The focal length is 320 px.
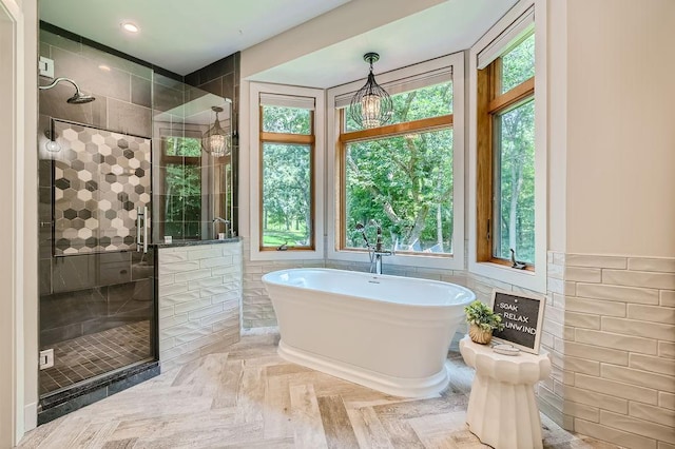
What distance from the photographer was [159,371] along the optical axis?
2463mm

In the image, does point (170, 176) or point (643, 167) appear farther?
point (170, 176)

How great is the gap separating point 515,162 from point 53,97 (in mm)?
3717

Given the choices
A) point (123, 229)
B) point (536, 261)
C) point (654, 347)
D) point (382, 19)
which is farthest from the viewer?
point (123, 229)

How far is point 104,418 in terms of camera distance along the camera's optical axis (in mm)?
1891

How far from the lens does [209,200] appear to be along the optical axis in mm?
3404

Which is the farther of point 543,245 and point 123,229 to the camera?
point 123,229

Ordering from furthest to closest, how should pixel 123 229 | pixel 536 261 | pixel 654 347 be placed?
pixel 123 229 → pixel 536 261 → pixel 654 347

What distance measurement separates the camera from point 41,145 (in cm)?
254

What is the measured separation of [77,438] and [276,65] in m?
3.14

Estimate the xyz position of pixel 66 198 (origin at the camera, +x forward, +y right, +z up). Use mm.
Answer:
(2695, -2290, 219)

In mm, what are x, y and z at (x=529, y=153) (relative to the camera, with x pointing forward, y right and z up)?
(2275, 1375, 509)

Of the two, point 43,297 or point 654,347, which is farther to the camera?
point 43,297

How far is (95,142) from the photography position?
2.87m

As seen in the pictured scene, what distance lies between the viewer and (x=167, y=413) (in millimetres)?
1934

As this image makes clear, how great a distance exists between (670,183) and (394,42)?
2.08m

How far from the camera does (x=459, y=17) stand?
2.34 meters

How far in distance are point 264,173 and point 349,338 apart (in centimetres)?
204

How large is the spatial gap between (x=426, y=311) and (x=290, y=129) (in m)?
2.49

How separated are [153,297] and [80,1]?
243 cm

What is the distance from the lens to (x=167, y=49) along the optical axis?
3.26 metres

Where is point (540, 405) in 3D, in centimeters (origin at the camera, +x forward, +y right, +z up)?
(195, 124, -110)

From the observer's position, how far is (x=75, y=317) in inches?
109
